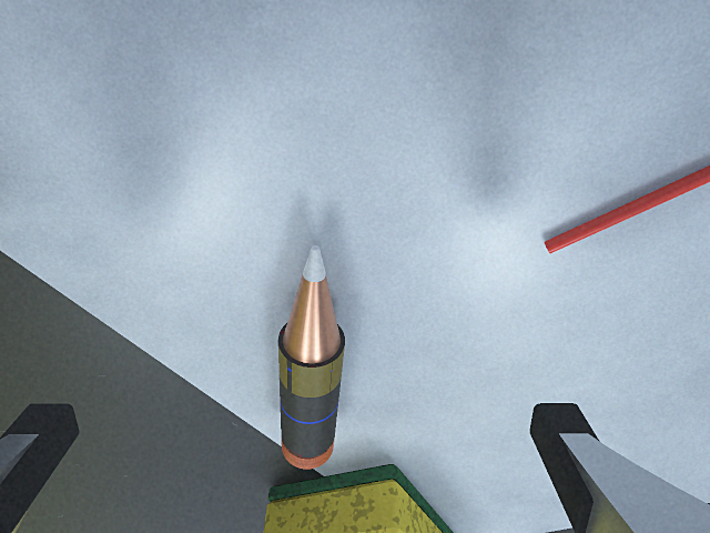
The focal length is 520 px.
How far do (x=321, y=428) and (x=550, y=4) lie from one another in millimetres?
128

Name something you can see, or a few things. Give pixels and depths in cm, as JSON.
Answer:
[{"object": "marker", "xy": [310, 370], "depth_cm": 14.0}]

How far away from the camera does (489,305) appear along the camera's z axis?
149mm

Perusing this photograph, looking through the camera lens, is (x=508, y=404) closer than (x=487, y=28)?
No

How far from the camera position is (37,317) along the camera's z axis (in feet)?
0.51

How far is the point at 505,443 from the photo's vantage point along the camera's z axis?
0.20 metres

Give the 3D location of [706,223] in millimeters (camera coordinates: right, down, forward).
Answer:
(85, -10, 127)

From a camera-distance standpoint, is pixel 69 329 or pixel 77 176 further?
pixel 69 329

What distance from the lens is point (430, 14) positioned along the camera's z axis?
0.311 ft

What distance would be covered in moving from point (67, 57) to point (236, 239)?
2.08 inches

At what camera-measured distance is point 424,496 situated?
0.24m

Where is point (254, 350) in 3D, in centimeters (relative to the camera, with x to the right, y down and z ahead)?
(-3.2, 2.6, 16.5)

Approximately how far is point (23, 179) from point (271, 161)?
58mm

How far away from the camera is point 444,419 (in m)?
0.19

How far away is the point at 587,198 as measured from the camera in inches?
4.82

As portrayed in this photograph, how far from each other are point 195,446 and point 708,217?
19.1 centimetres

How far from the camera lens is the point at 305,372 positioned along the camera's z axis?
0.462 feet

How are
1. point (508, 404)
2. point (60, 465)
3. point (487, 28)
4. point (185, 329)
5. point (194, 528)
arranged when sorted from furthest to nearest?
point (194, 528)
point (60, 465)
point (508, 404)
point (185, 329)
point (487, 28)
